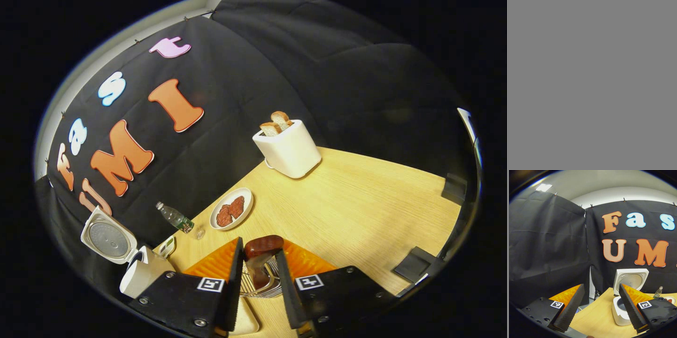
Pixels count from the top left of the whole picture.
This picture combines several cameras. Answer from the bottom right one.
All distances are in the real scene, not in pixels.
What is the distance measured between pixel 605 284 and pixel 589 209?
1458 mm

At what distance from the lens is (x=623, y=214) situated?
74.4cm

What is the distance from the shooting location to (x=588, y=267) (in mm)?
1093

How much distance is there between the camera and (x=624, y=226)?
76.1 cm

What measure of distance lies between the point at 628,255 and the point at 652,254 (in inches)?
11.09

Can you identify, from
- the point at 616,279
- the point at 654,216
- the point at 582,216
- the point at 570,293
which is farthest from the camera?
the point at 582,216

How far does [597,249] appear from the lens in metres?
1.07

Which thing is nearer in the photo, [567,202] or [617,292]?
[617,292]

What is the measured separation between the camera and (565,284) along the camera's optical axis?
0.74 metres

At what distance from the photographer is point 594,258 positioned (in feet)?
3.58

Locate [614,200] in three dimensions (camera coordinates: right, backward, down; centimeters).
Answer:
(28.1, -79.8, -90.7)

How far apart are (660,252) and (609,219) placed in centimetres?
76.3

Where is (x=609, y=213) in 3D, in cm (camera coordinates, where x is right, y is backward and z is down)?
(21.2, -85.1, -62.8)

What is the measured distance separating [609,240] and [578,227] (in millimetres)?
488

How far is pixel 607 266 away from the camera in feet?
3.27

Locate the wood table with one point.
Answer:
(596,319)

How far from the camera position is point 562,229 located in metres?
0.78

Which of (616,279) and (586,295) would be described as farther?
(586,295)
